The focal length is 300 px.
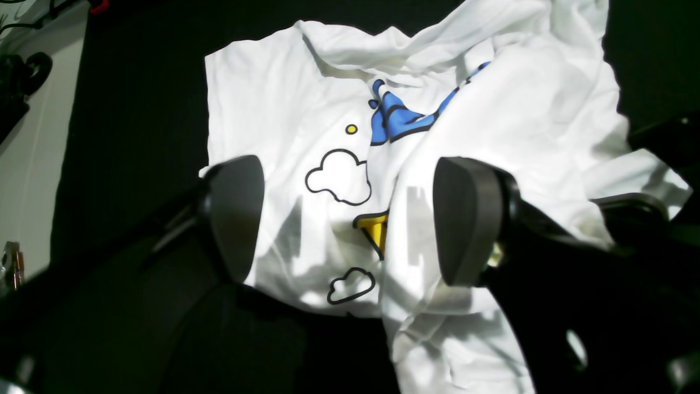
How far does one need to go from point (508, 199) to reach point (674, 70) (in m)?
0.28

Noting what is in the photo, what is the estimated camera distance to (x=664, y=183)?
193mm

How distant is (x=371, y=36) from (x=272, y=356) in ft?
0.95

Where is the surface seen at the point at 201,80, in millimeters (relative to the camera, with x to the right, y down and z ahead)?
(-164, -129, 338)

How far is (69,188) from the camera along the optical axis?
0.33 m

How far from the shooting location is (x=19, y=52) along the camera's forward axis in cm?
43.2

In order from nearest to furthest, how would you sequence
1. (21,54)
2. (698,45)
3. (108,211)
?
(698,45) < (108,211) < (21,54)

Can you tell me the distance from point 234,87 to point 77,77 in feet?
0.78

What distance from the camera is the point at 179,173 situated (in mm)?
307

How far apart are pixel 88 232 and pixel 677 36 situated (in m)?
0.56

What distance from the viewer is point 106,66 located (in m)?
0.38

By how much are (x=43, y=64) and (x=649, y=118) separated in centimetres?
66.7

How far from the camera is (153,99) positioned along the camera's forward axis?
0.35m

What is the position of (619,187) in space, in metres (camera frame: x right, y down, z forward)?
(0.179, -0.006, 0.194)

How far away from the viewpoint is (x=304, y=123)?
27.9 cm

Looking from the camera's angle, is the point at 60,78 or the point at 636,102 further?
the point at 60,78

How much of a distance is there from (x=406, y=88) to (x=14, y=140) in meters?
0.49

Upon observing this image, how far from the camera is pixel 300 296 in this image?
0.744 feet

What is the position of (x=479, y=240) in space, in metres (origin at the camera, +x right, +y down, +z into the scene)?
(0.032, 0.011, 0.074)

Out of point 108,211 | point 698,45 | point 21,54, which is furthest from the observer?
point 21,54

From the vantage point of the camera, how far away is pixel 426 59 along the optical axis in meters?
0.27

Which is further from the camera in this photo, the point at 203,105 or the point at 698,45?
the point at 203,105
